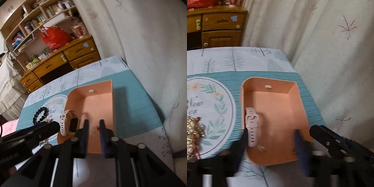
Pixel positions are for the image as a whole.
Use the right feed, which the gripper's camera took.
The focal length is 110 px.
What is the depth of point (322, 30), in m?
0.23
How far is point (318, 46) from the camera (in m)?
0.26
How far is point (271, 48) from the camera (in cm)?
55.7
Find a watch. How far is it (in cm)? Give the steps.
Location: (251, 124)
Endpoints: (251, 107), (251, 147)
Size in pixels = 147 - 107 = 40 px
True size: about 6.6 cm
Distance from the camera = focal length * true size / size in pixels = 110 * 6.6 / 40 = 18.1 cm
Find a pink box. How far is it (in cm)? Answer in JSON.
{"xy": [298, 98], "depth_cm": 24.9}
